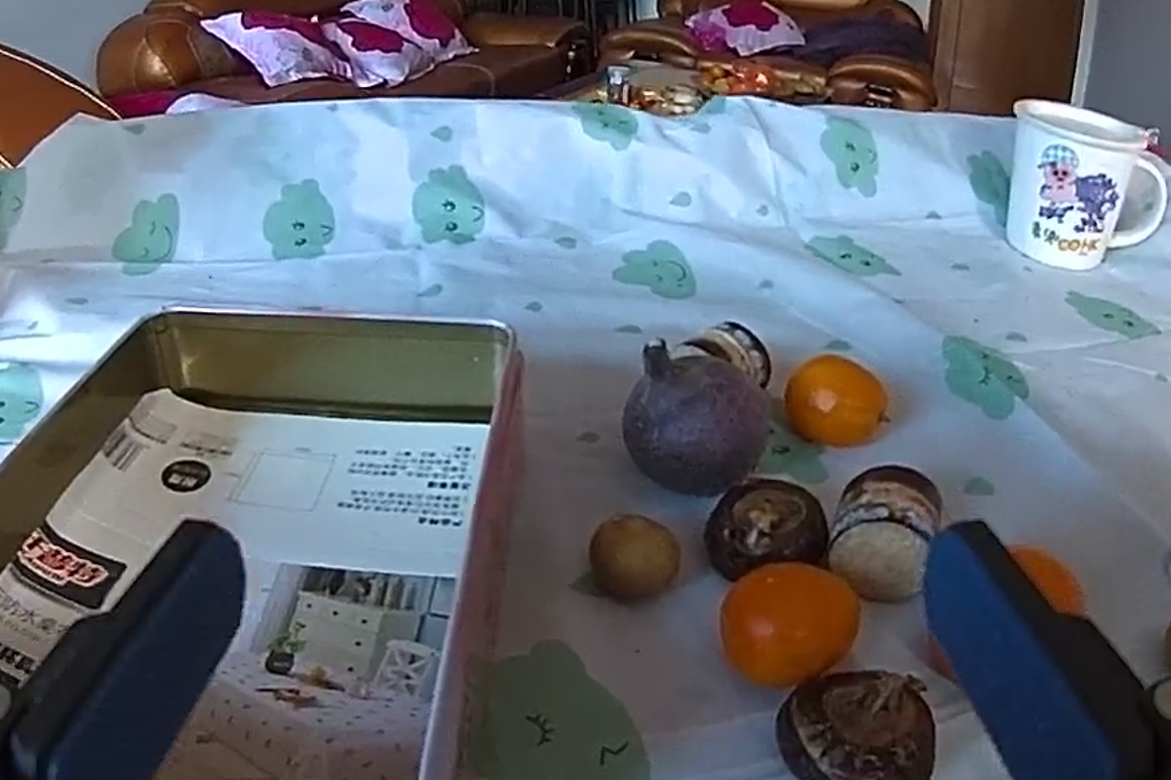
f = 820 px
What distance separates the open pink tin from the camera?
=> 9.8 inches
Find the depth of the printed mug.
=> 17.9 inches
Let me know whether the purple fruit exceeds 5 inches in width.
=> nope
